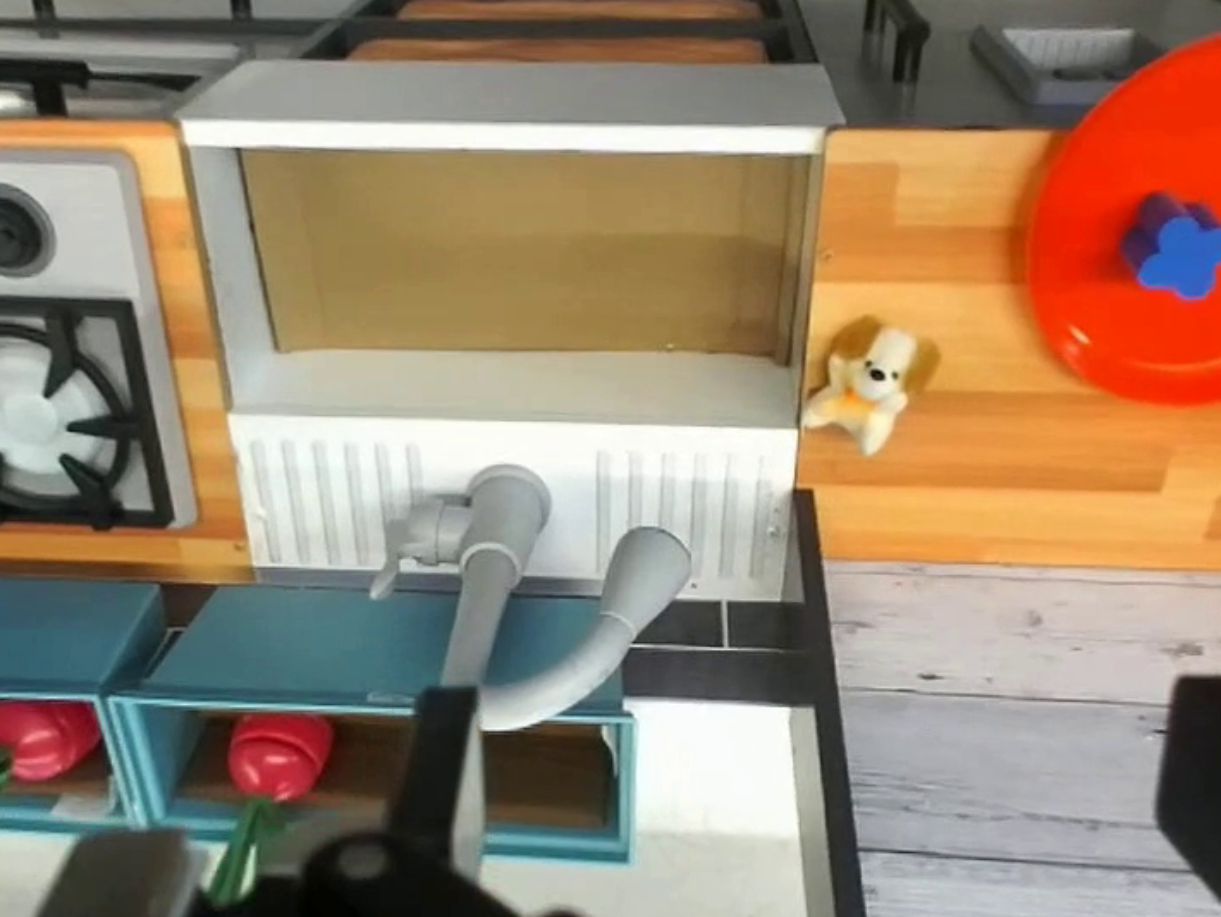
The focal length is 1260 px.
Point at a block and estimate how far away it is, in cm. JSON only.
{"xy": [1177, 246], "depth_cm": 59.9}
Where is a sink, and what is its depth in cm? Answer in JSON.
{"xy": [511, 389], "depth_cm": 75.2}
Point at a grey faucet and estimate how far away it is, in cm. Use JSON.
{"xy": [601, 644], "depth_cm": 61.9}
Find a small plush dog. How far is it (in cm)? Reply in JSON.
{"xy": [867, 389], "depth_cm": 67.1}
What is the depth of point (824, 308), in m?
0.661
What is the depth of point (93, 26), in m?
0.977
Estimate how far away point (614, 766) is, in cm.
68.7
